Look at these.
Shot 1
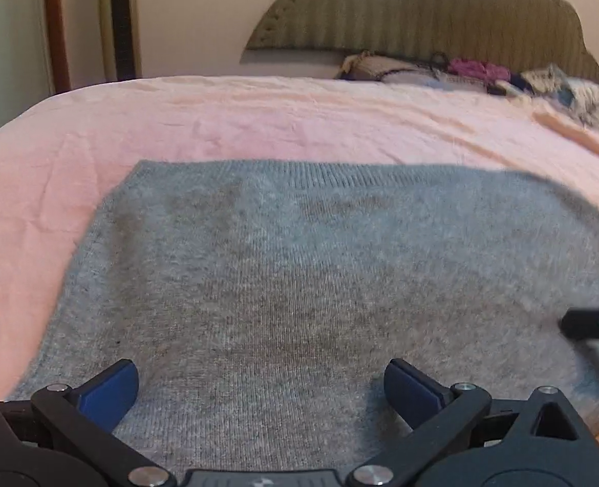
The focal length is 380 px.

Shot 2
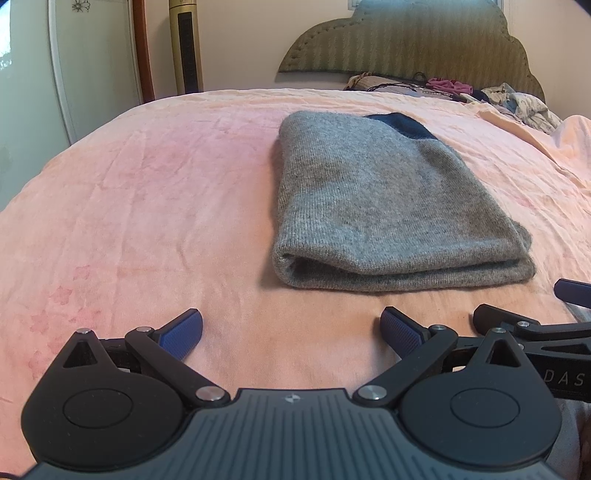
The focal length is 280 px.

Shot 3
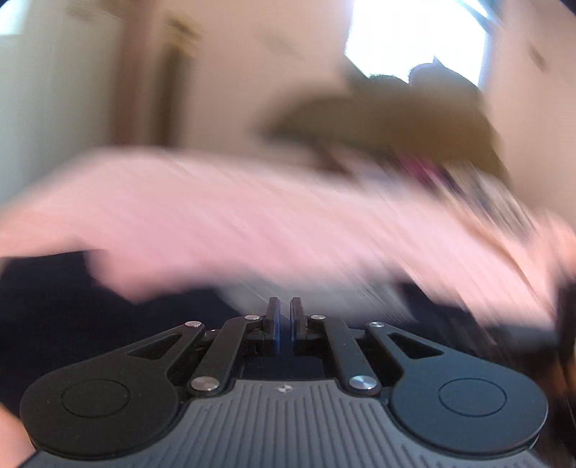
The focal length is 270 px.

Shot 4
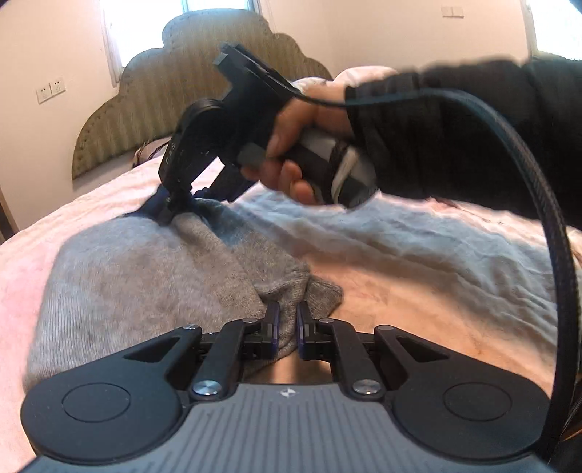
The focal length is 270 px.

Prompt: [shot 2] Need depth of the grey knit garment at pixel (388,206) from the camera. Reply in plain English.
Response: Roughly 20.3 centimetres from the viewpoint.

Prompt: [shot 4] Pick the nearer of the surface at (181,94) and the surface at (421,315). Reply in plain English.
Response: It looks like the surface at (421,315) is nearer.

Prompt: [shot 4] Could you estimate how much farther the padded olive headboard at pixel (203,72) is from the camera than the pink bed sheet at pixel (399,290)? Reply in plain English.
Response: Approximately 120.5 centimetres.

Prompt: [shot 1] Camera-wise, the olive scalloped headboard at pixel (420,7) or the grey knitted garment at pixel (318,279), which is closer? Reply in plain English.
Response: That's the grey knitted garment.

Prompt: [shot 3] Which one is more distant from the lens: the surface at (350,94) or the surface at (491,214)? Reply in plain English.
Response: My answer is the surface at (350,94).

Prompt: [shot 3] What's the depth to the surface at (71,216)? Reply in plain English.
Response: It's 28.5 centimetres away.

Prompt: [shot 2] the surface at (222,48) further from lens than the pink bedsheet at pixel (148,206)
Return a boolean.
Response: True

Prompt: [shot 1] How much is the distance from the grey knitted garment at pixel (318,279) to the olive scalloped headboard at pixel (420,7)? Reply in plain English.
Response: ~161.9 centimetres

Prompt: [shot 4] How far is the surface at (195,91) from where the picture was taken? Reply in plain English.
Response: About 140.8 centimetres.

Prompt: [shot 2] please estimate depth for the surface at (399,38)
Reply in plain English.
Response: Maybe 114.9 centimetres.

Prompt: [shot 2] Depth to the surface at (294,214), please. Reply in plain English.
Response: It's roughly 17.3 centimetres from the lens.

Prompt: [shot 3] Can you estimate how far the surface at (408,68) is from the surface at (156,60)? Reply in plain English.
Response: The distance is about 145.3 centimetres.

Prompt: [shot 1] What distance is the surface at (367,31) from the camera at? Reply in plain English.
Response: Roughly 137.7 centimetres from the viewpoint.

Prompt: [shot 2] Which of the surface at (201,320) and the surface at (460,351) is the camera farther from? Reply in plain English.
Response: Looks like the surface at (201,320).

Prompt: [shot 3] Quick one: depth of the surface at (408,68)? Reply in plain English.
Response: Approximately 128.4 centimetres.

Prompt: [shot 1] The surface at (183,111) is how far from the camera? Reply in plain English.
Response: 45.4 centimetres or so.

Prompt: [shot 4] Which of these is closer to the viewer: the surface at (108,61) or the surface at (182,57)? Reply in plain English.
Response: The surface at (108,61), I think.

